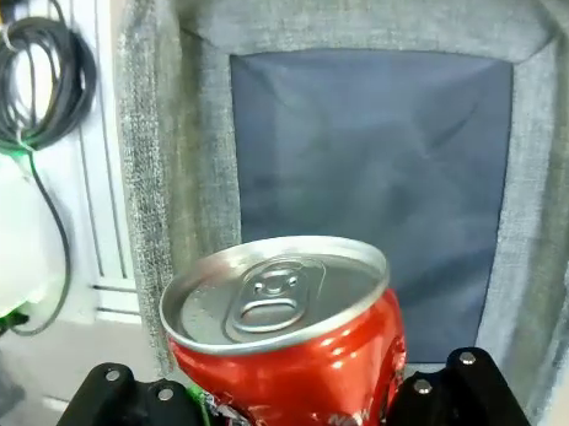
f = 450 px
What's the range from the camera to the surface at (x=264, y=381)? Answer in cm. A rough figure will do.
Approx. 10 cm

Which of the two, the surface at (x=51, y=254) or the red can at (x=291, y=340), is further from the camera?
The surface at (x=51, y=254)

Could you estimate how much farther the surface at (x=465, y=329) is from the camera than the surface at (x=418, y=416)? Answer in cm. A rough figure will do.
Approx. 18 cm

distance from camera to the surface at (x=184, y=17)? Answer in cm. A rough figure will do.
Approx. 22 cm

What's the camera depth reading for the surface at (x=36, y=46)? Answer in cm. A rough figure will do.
Approx. 39 cm

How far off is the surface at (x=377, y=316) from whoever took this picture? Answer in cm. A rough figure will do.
Approx. 11 cm

